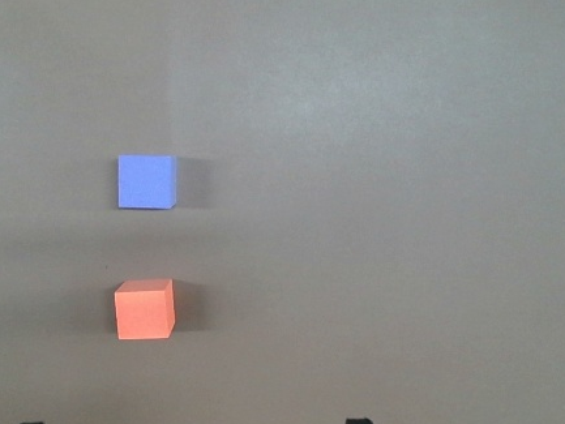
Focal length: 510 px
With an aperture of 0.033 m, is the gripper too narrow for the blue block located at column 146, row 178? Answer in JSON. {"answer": true}
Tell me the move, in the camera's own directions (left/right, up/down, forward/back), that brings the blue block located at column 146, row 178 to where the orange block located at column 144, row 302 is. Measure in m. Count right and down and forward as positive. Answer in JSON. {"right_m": -0.007, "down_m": 0.146, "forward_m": 0.026}
